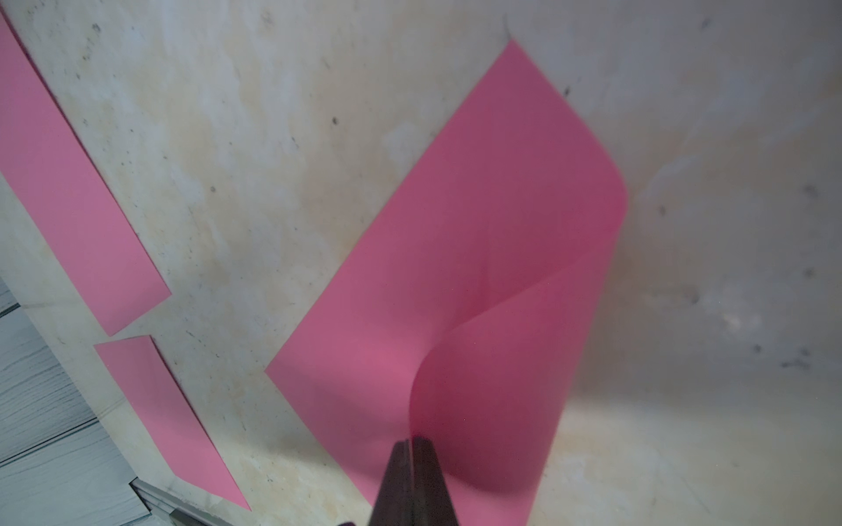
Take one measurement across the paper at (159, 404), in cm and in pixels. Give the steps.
Actual span ≈ 19.1 cm
Edges: (121, 340), (211, 493)
Apparent span = √((211 - 121)² + (493 - 340)²) = 178 px
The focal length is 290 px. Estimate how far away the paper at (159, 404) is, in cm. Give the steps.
Depth = focal length · actual span / apparent span = 290 · 19.1 / 178 = 31.1 cm
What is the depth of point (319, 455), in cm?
18.5
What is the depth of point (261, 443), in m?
0.22
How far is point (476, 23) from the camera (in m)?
0.07
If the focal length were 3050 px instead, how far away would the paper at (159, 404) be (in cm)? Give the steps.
Depth = focal length · actual span / apparent span = 3050 · 19.1 / 178 = 327.3 cm
